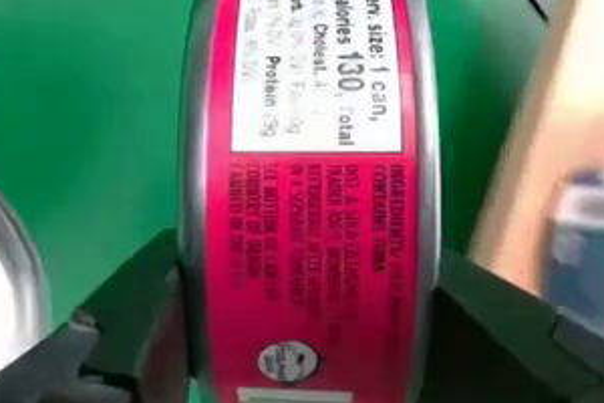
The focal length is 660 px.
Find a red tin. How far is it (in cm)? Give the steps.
Pixel: (305, 184)
Edges: (181, 186), (439, 192)
Span in pixels = √((439 - 181)² + (192 - 186)²) = 258 px
Actual span ≈ 3.4 cm
Distance = focal length × actual span / span in pixels = 660 × 3.4 / 258 = 8.7 cm
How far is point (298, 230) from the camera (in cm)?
8.5
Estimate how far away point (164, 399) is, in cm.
7.4
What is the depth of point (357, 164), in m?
0.09
